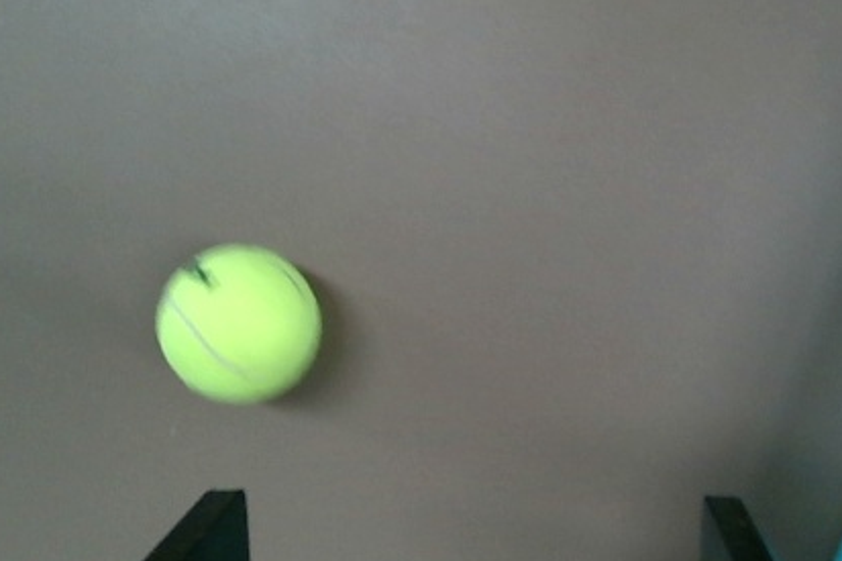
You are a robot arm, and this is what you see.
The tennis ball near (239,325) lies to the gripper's left.
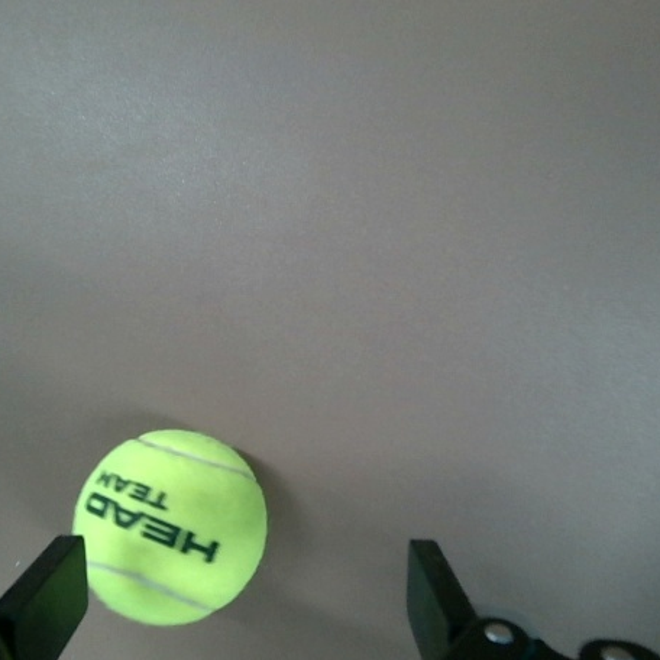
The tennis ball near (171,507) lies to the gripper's left.
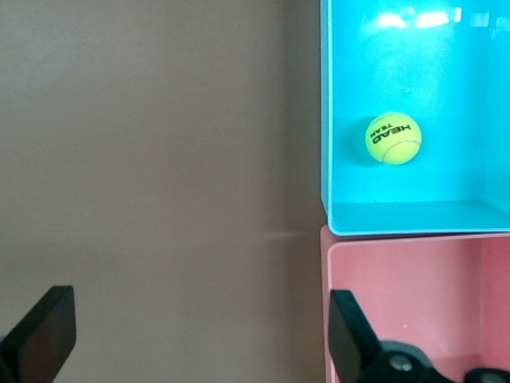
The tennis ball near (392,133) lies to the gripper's right.
